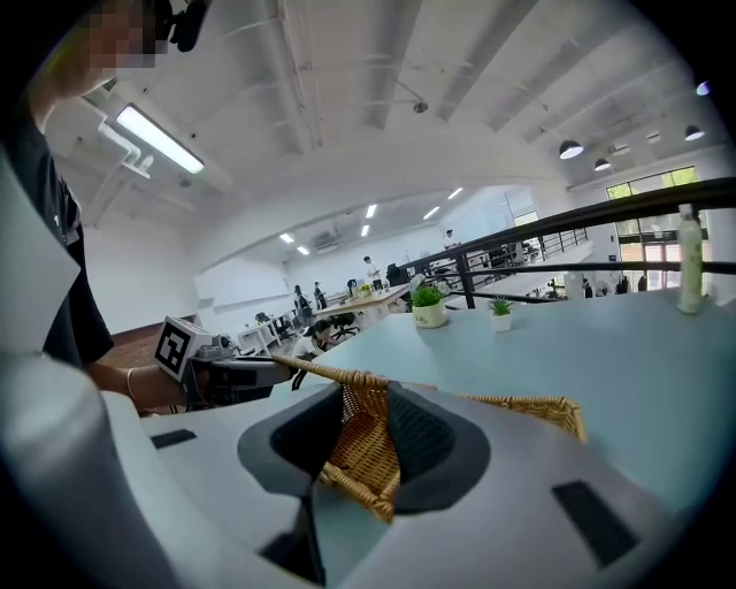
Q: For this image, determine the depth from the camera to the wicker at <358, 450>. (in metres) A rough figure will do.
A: 0.20 m.
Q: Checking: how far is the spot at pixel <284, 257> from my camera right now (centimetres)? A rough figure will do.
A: 495 cm.
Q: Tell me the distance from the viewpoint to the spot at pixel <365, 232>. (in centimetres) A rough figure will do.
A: 498 cm.
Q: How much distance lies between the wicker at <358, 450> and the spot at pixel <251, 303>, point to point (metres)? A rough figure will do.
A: 5.01 m.
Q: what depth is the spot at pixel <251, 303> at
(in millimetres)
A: 4141 mm.
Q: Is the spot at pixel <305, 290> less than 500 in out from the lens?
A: Yes.
